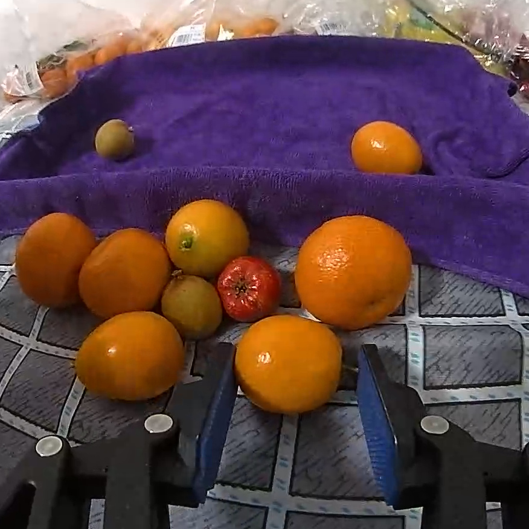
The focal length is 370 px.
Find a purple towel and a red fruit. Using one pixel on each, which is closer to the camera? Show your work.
Purple towel: at (278, 102), depth ≈ 25.7 cm
Red fruit: at (249, 288), depth ≈ 13.3 cm
Depths: 13.3 < 25.7
Closer: red fruit
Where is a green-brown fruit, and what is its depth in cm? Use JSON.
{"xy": [115, 140], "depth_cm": 21.3}
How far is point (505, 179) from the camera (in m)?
0.174
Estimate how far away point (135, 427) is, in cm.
7.2
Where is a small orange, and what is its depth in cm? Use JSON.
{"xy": [386, 148], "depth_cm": 17.1}
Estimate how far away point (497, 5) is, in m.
0.237
